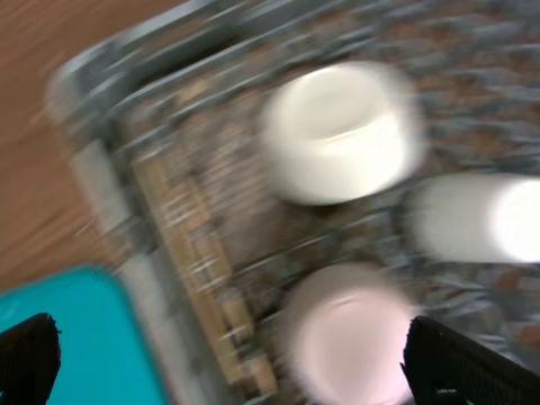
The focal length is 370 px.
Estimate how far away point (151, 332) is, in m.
0.38
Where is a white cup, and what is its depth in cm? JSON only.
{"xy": [344, 145], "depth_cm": 24.7}
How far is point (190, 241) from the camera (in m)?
0.36
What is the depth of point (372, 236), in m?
0.35
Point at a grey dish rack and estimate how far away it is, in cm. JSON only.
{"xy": [160, 93], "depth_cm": 36.9}
